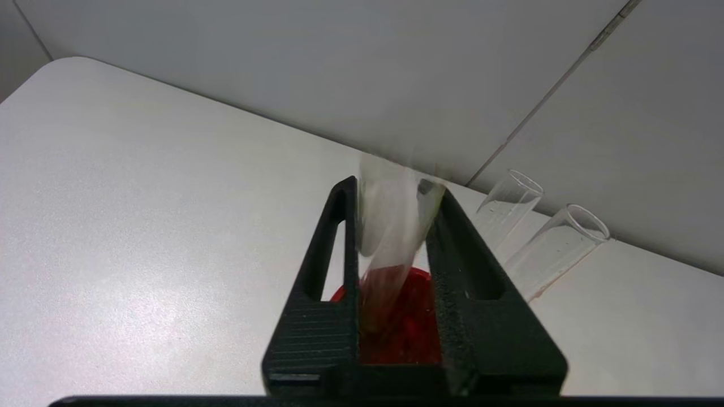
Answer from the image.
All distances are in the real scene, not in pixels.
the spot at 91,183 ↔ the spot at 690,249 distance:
52.6 cm
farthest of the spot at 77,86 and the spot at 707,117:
the spot at 77,86
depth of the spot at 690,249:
34.2 cm
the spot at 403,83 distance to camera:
26.8 cm
